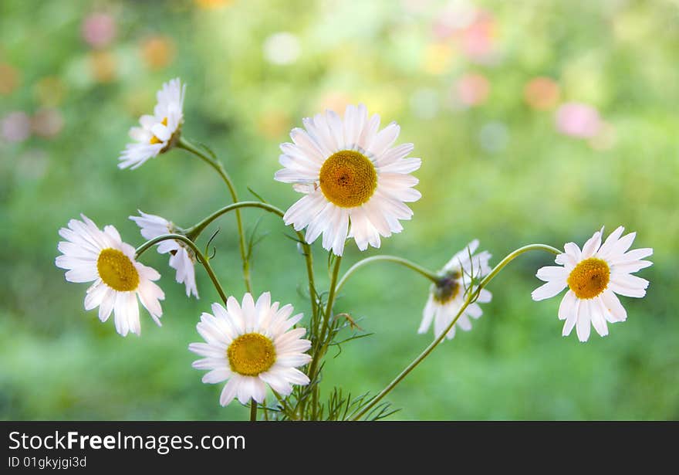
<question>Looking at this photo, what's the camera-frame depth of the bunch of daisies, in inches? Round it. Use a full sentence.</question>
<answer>The camera's distance to the bunch of daisies comes out to 14 in.</answer>
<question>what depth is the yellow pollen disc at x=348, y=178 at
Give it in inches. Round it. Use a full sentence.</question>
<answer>From where the picture was taken, the yellow pollen disc at x=348, y=178 is about 14 in away.</answer>
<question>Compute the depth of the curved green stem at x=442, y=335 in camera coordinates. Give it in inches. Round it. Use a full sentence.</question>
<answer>From the viewpoint of this photo, the curved green stem at x=442, y=335 is 14 in away.</answer>
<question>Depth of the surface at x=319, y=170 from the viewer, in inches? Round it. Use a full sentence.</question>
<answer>The depth of the surface at x=319, y=170 is 14 in.</answer>
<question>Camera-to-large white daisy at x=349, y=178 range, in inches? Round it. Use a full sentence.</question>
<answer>The camera is separated from the large white daisy at x=349, y=178 by 14 in.</answer>
